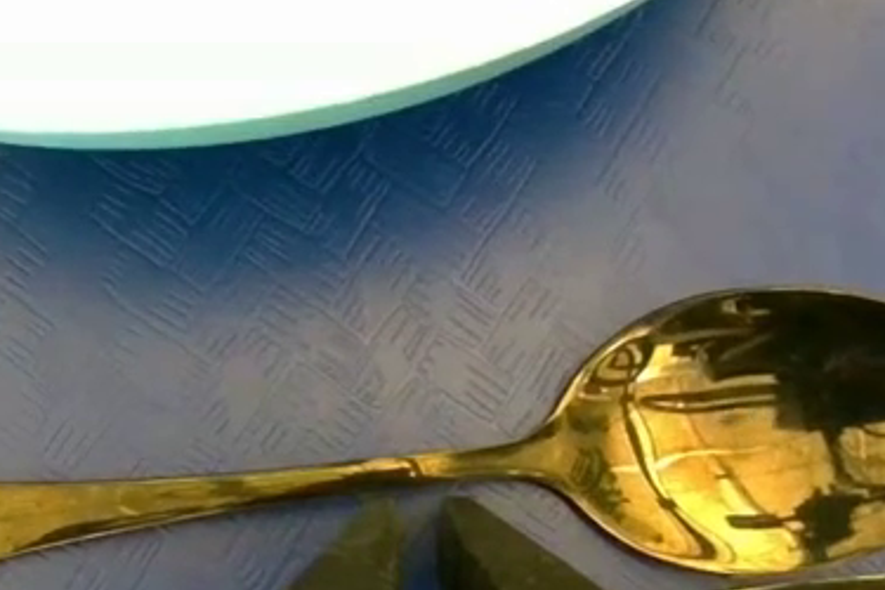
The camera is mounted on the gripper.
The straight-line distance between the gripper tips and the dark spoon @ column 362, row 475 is 0.01 m.
